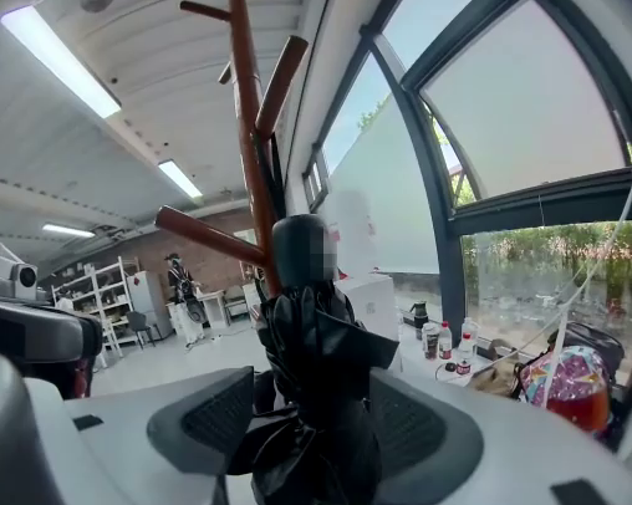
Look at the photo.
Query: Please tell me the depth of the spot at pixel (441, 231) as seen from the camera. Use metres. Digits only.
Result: 0.874
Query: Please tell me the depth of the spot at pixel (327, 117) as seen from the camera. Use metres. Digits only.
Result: 2.012
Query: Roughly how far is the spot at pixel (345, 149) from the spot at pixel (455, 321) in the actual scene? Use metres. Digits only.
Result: 1.904
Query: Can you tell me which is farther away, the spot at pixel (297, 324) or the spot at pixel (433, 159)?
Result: spot at pixel (433, 159)
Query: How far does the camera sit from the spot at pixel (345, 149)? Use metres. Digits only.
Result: 1.951
